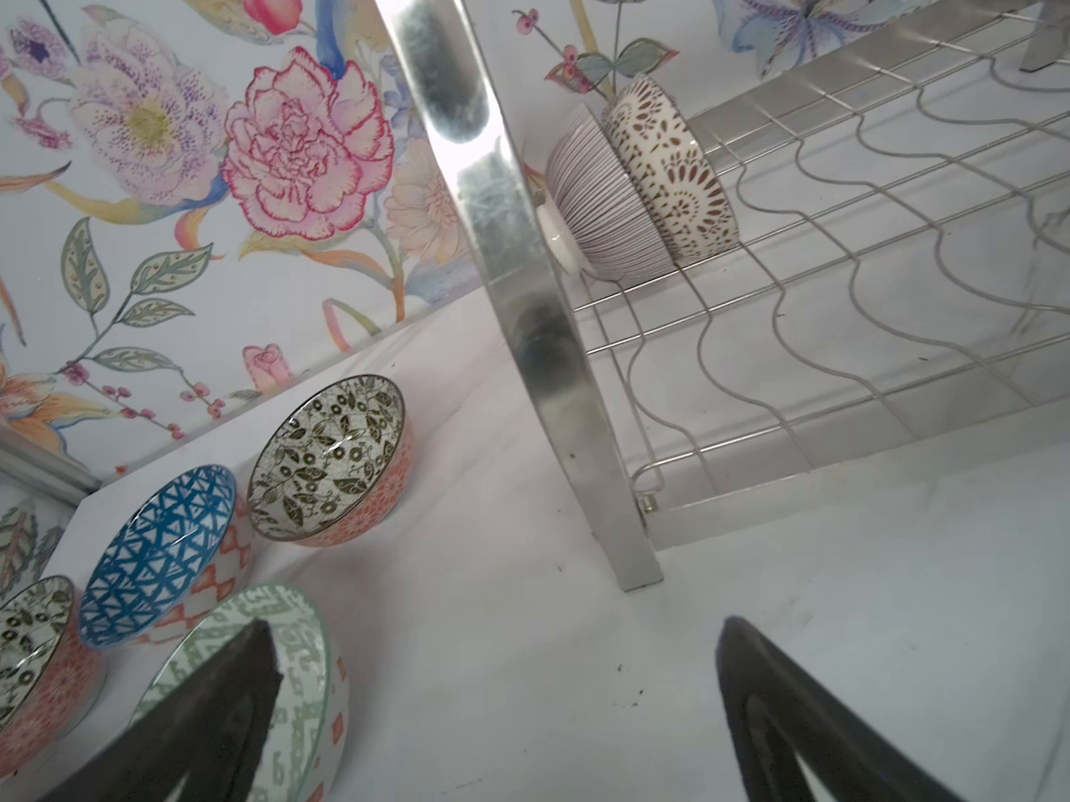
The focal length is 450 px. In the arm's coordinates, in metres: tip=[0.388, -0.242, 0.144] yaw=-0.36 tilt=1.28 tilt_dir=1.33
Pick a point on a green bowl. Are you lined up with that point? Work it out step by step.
Green bowl: at (307, 667)
Spot straight below the gripper: (618, 756)
Error right in the picture ≈ -0.159 m
Error up in the picture ≈ 0.045 m
Picture right, in the arm's axes = (cos(yaw), sin(yaw)) = (cos(-0.36), sin(-0.36)) = (0.936, -0.352)
Picture up, in the arm's axes = (-sin(yaw), cos(yaw)) = (0.352, 0.936)
Move = error right · picture right + error up · picture up = -0.159 · (0.936, -0.352) + 0.045 · (0.352, 0.936) = (-0.133, 0.098) m
Goal = tip + move = (0.388, -0.242) + (-0.133, 0.098) = (0.255, -0.144) m
Distance to move = √((-0.133)² + 0.098²) = 0.165 m
Lined up (within 0.02 m)? 0.165 ≥ 0.02, so no
